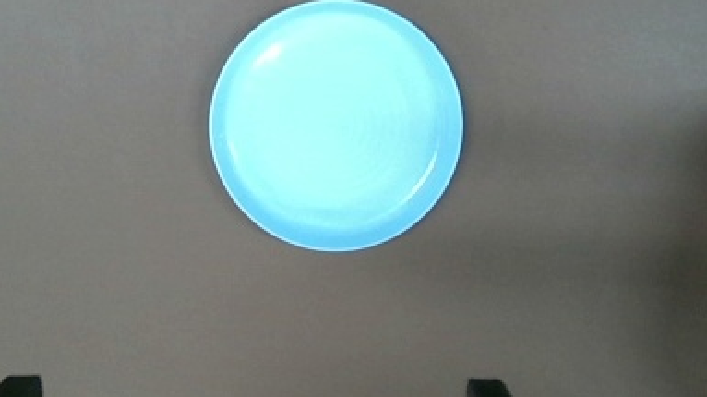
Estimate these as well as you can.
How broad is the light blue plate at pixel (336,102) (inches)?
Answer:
7.3 inches.
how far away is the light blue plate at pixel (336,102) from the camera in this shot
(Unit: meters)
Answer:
0.536 meters.
